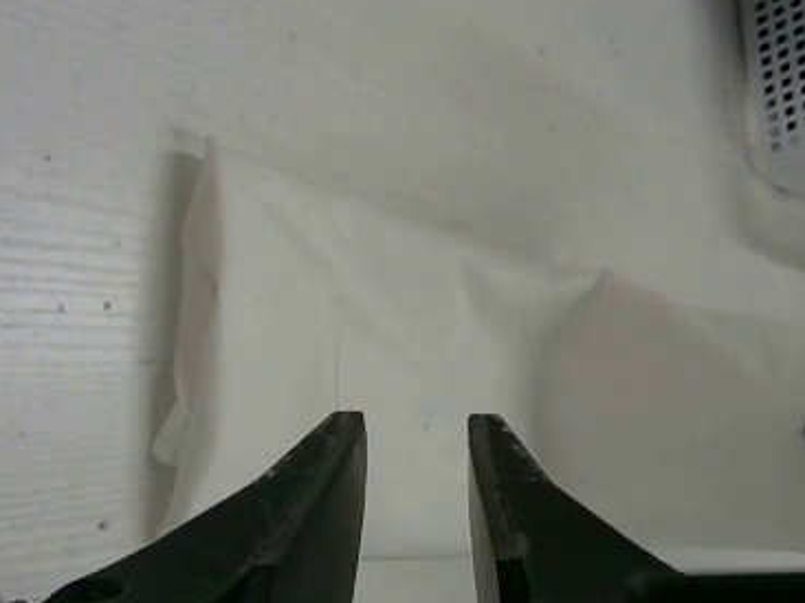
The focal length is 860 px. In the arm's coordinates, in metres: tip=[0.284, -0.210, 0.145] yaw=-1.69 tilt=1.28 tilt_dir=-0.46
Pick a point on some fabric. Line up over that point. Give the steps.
Fabric: at (350, 309)
Spot straight below the gripper: (69, 476)
Error right in the image ≈ 0.098 m
Error up in the image ≈ 0.067 m
Image right, in the arm's axes = (cos(yaw), sin(yaw)) = (cos(-1.69), sin(-1.69)) = (-0.119, -0.993)
Image up, in the arm's axes = (-sin(yaw), cos(yaw)) = (0.993, -0.119)
Move = error right × image right + error up × image up = 0.098 × (-0.119, -0.993) + 0.067 × (0.993, -0.119) = (0.055, -0.105) m
New position = tip + move = (0.284, -0.210) + (0.055, -0.105) = (0.339, -0.315) m
Distance to move = √(0.055² + (-0.105)²) = 0.119 m
Lined up already (within 0.02 m)? 0.119 ≥ 0.02, so no
